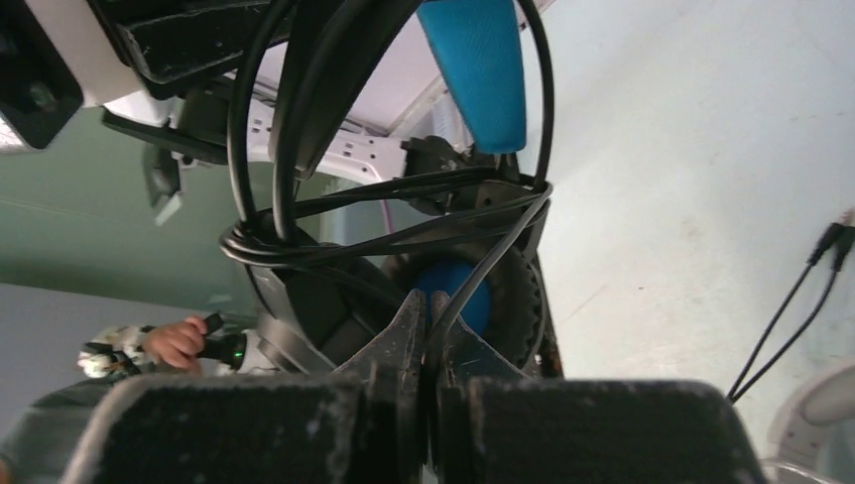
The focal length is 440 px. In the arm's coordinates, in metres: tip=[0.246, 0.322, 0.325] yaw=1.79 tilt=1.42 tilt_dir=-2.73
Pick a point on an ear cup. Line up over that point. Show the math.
Ear cup: pixel (514, 327)
Where the gripper would land: (758, 373)
Gap right in the image: about -0.028 m
Gap up in the image: about 0.006 m
Image right, in the arm's axes = (cos(yaw), sin(yaw)) = (cos(1.79), sin(1.79)) = (-0.217, 0.976)
Image up, in the arm's axes = (-sin(yaw), cos(yaw)) = (-0.976, -0.217)
Move = gap right * image right + gap up * image up = -0.028 * (-0.217, 0.976) + 0.006 * (-0.976, -0.217) = (0.000, -0.029) m
Goal = tip + move = (0.246, 0.322) + (0.000, -0.029) = (0.246, 0.293) m
Length of the move = sqrt(0.000^2 + (-0.029)^2) = 0.029 m
Already lined up (within 0.02 m)? 0.029 >= 0.02, so no
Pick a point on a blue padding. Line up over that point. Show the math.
Blue padding: pixel (470, 25)
Where the gripper would land: (758, 373)
Gap right in the image: about 0.019 m, after correcting for the viewing angle (in raw pixels, the point is left of the landing spot)
Gap up in the image: about 0.122 m
Image right, in the arm's axes = (cos(yaw), sin(yaw)) = (cos(1.79), sin(1.79)) = (-0.217, 0.976)
Image up, in the arm's axes = (-sin(yaw), cos(yaw)) = (-0.976, -0.217)
Move = gap right * image right + gap up * image up = 0.019 * (-0.217, 0.976) + 0.122 * (-0.976, -0.217) = (-0.123, -0.008) m
Goal = tip + move = (0.246, 0.322) + (-0.123, -0.008) = (0.123, 0.314) m
Length of the move = sqrt((-0.123)^2 + (-0.008)^2) = 0.123 m
Already lined up (within 0.02 m)? 0.123 >= 0.02, so no
